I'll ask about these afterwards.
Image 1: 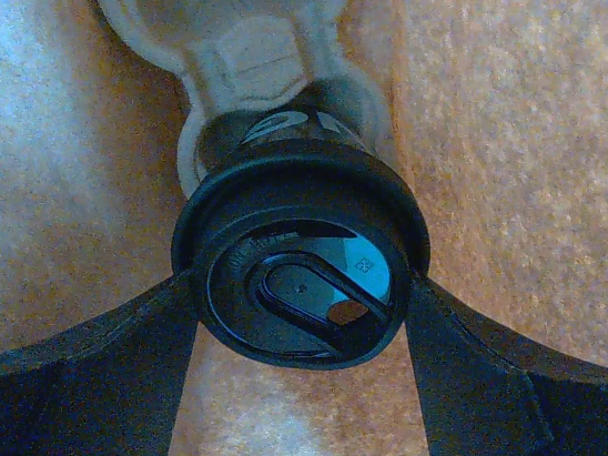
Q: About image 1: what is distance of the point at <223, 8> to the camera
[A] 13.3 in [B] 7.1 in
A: B
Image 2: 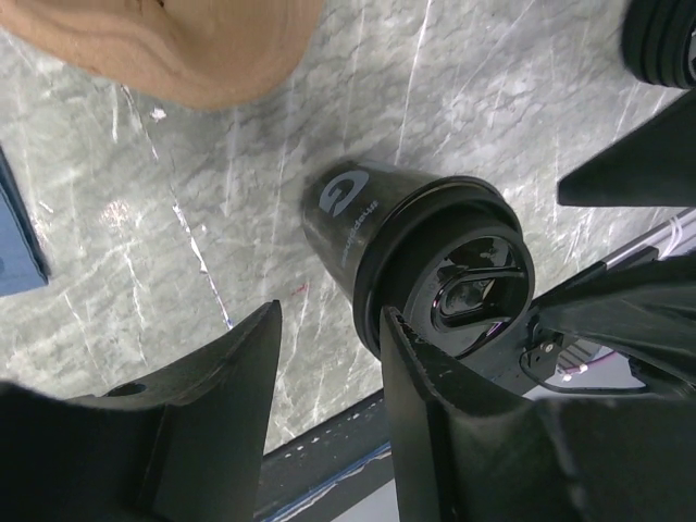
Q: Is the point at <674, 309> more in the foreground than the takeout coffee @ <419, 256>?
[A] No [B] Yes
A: B
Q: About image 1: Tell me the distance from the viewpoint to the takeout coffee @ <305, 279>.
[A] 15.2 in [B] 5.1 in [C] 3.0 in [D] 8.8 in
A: B
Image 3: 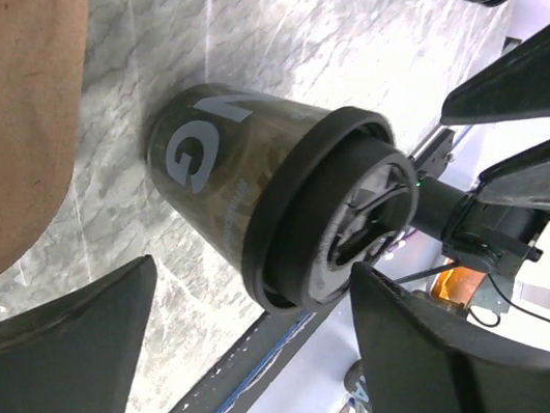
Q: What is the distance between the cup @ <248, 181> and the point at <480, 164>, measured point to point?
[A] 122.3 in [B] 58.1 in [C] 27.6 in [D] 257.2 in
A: C
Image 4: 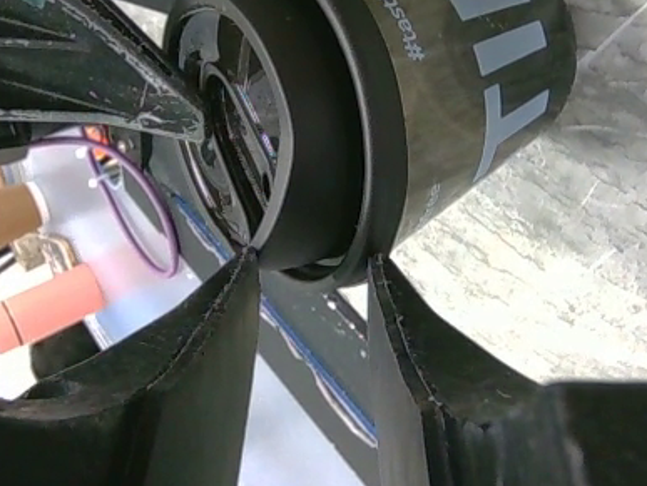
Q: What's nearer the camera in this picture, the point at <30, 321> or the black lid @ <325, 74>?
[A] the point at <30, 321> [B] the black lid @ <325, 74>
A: B
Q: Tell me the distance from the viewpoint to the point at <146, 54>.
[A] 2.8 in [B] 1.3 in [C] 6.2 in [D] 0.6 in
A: C
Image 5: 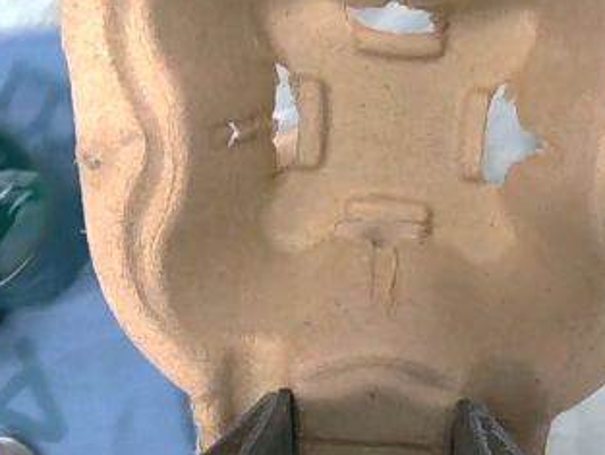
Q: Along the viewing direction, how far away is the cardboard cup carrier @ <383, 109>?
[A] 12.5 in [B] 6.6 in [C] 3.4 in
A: B
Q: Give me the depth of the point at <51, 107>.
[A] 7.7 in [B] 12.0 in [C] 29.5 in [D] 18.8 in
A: D
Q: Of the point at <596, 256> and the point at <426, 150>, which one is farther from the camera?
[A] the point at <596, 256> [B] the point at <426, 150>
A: B
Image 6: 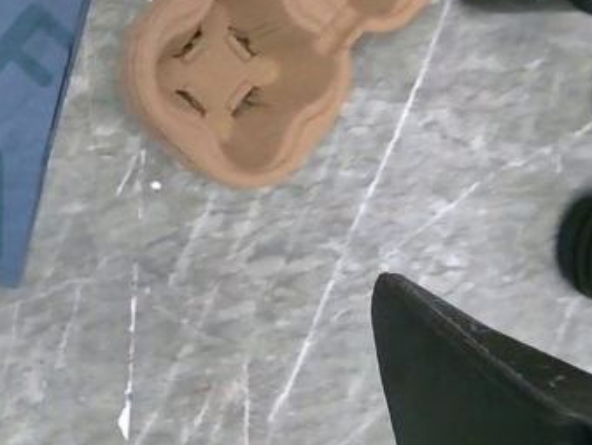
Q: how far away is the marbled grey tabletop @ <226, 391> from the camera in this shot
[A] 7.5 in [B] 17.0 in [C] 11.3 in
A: B
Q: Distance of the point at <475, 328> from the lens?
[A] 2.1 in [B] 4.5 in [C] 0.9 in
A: B
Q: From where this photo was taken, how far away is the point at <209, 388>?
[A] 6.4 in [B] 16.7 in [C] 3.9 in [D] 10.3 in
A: B
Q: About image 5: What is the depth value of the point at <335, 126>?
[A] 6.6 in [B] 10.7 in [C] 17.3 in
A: A
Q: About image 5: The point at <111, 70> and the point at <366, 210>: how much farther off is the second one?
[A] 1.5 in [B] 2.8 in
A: A
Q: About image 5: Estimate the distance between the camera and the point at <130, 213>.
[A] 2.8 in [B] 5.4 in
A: B
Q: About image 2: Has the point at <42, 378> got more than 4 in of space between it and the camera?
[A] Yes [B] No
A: A
